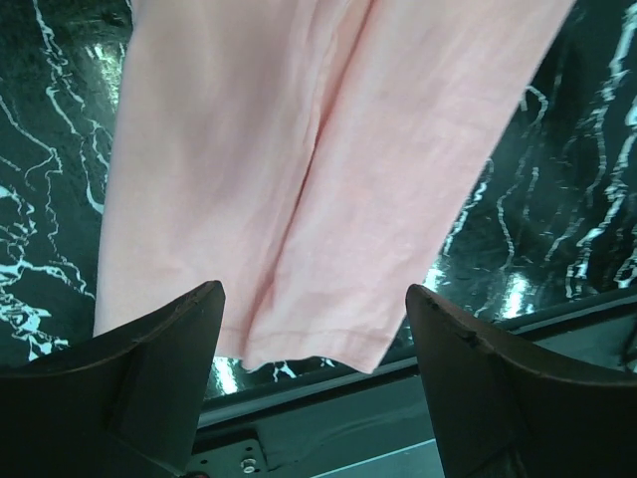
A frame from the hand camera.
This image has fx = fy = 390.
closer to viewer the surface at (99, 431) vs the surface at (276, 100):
the surface at (99, 431)
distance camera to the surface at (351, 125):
221 mm
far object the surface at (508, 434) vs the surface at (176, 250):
the surface at (176, 250)
